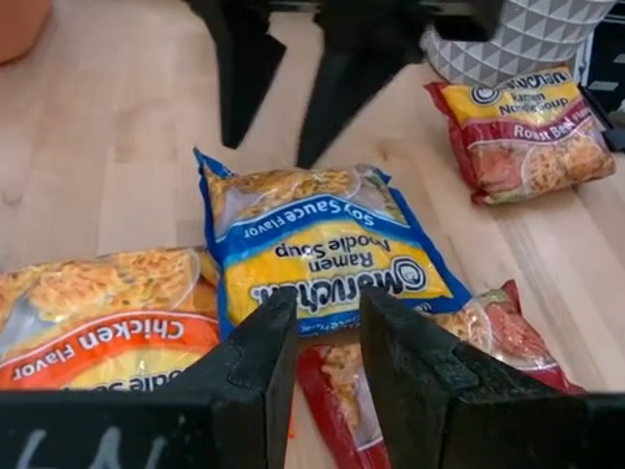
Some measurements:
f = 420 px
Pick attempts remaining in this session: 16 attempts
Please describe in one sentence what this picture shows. A black gripper is positioned over several colourful packets of ramen noodle soup lying on a light wooden surface, with a white, geometrically patterned container in the background.
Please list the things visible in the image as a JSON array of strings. ["black gripper", "blue and yellow soy sauce flavor ramen packet", "orange chicken flavor noodle soup packet", "red and yellow roast beef flavor ramen packet", "red packet partly hidden by the gripper", "white container with a geometric pattern", "light wooden surface"]
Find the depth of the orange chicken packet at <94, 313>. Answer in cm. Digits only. 18.7
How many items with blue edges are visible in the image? One
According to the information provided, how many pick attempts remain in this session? 16 attempts
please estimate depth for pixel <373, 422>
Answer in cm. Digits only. 19.8
